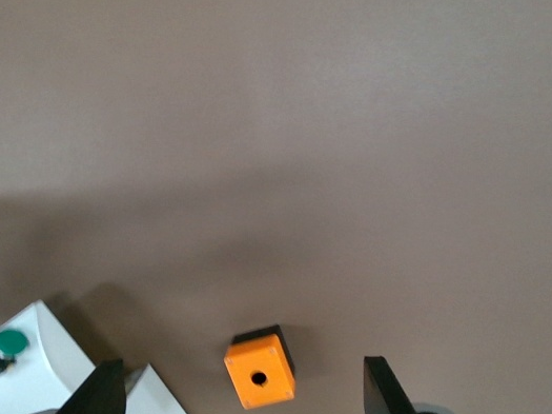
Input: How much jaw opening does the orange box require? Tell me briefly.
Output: That'd be about 8.3 centimetres.
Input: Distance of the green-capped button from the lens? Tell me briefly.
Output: The camera is 53.3 centimetres from the green-capped button.
